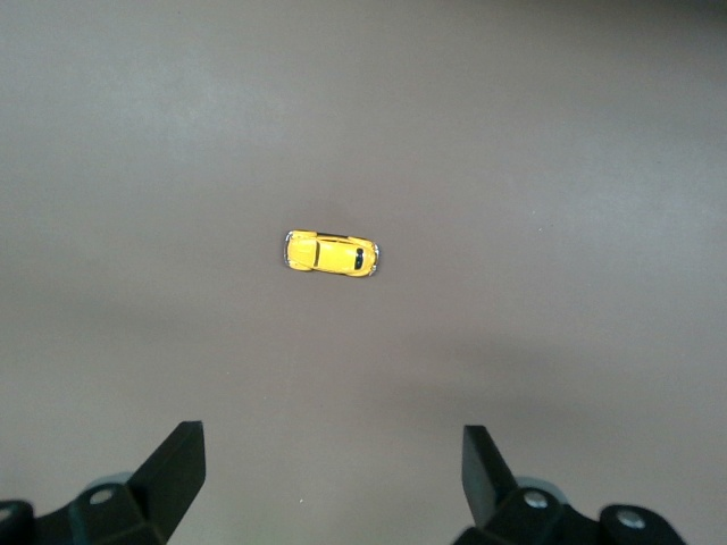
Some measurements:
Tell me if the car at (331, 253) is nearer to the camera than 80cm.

yes

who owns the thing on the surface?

The photo can't tell me who owns it.

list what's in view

toy car, two black gripper fingers, grey surface

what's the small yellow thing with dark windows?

It's a toy car, seen from above.

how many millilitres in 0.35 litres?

0.35 litres is 350 millilitres.

